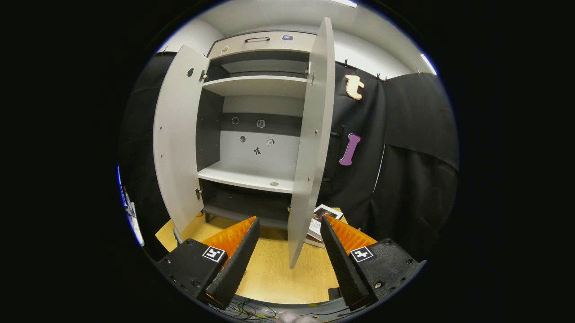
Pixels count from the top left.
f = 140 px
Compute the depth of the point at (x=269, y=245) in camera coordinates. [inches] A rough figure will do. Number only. 22
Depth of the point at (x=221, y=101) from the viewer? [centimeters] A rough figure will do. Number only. 62
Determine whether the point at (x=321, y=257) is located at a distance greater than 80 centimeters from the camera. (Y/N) N
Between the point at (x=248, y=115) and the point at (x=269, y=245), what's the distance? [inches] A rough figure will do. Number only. 32
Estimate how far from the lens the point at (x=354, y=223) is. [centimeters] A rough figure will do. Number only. 120
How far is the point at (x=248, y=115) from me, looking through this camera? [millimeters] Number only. 702
